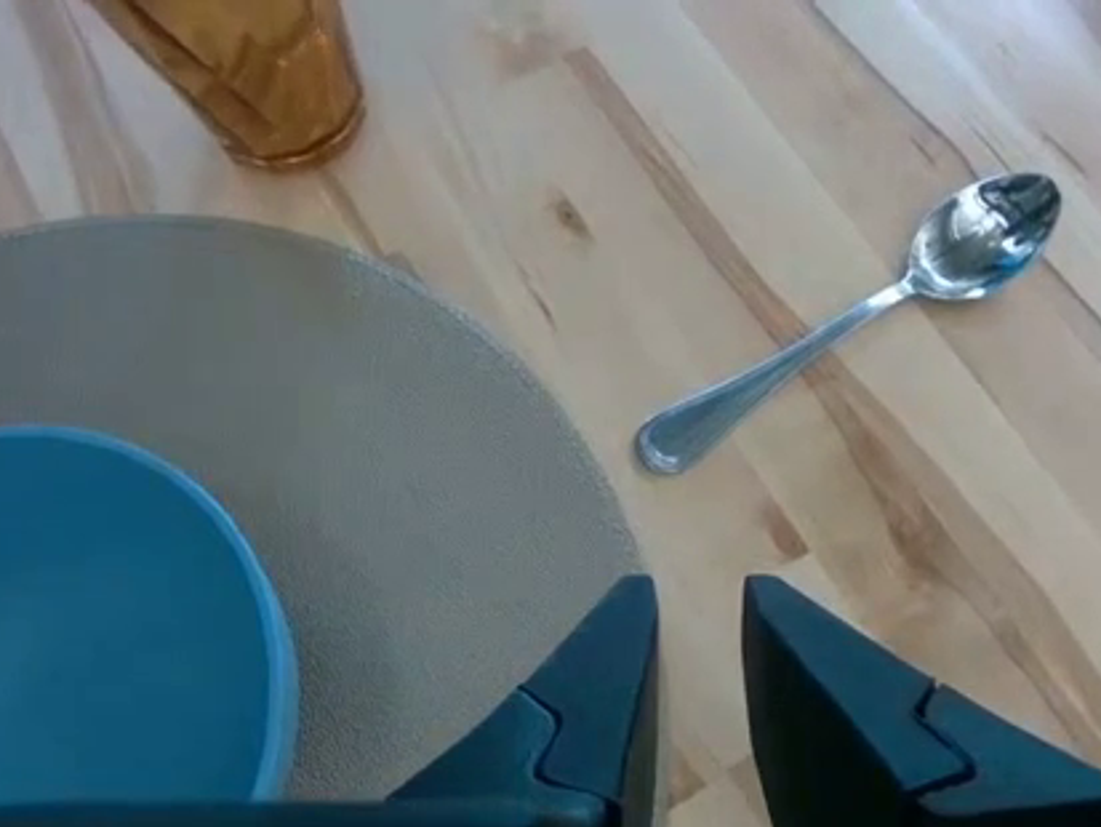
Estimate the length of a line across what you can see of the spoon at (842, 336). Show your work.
Physical size ≈ 17.9 cm
Edges: (655, 470), (1054, 185)
Size in pixels = sqrt((1054 - 655)^2 + (470 - 185)^2) = 490 px
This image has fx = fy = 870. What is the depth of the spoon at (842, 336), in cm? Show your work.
Depth = focal length * physical size / size in pixels = 870 * 17.9 / 490 = 31.8 cm
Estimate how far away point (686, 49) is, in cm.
35.9
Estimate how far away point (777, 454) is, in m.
0.30
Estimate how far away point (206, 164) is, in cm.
33.6
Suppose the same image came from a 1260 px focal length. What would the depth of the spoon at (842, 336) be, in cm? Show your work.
Depth = focal length * physical size / size in pixels = 1260 * 17.9 / 490 = 46.0 cm
